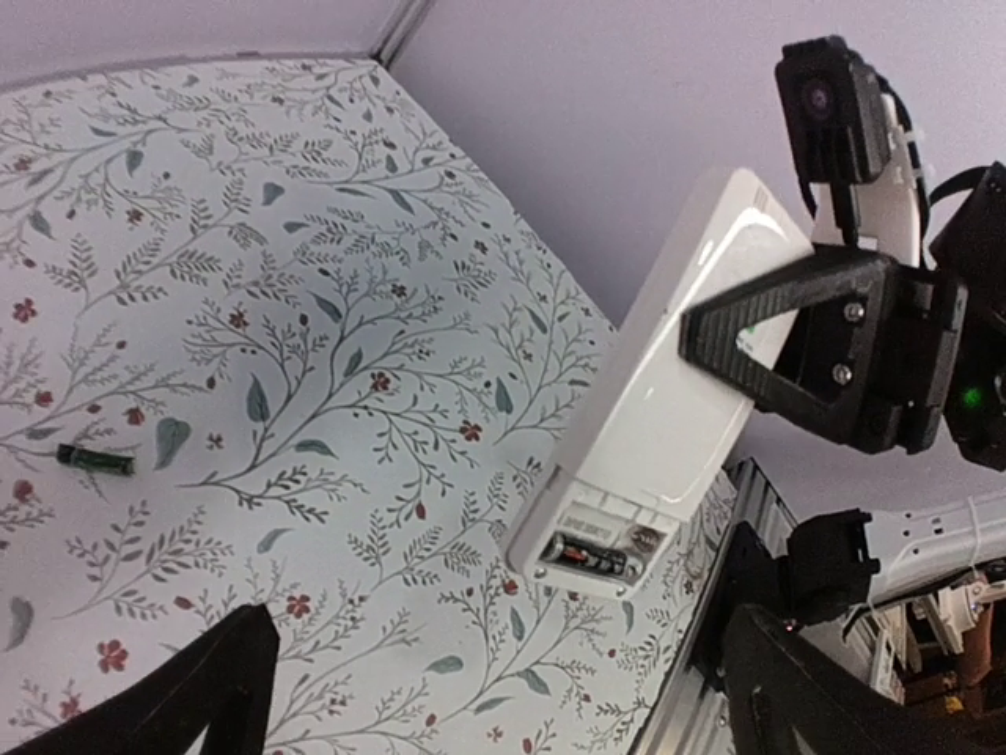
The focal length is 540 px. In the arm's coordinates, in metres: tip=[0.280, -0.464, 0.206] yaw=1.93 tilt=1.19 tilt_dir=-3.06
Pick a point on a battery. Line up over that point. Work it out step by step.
Battery: pixel (574, 554)
Spot straight below the gripper: (267, 678)
Gap right in the picture ~ 0.044 m
Gap up in the picture ~ 0.035 m
Picture right, in the arm's axes = (cos(yaw), sin(yaw)) = (cos(1.93), sin(1.93)) = (-0.352, 0.936)
Picture up, in the arm's axes = (-sin(yaw), cos(yaw)) = (-0.936, -0.352)
Move = gap right * picture right + gap up * picture up = 0.044 * (-0.352, 0.936) + 0.035 * (-0.936, -0.352) = (-0.048, 0.029) m
New position = tip + move = (0.280, -0.464) + (-0.048, 0.029) = (0.232, -0.435) m
Distance to move = sqrt((-0.048)**2 + 0.029**2) = 0.056 m
Lined up before moving (within 0.02 m)? 0.056 >= 0.02, so no
